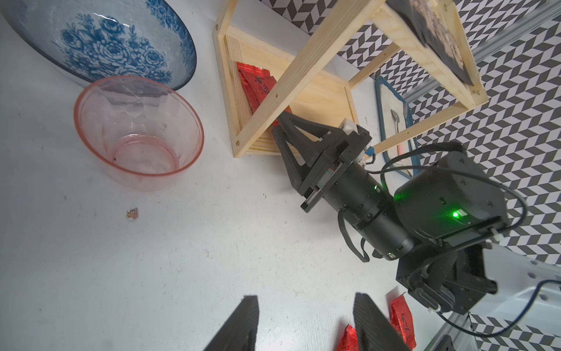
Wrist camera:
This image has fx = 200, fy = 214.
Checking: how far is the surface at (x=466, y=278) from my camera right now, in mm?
Depth: 186mm.
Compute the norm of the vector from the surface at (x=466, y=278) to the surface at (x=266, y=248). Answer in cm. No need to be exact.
About 22cm, straight-line.
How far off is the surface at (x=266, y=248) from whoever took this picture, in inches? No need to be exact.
About 11in.
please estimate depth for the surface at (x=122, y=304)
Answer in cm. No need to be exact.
It's about 17cm away.
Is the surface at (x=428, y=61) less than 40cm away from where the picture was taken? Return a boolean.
true
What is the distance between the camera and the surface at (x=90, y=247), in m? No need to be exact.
About 0.17m.
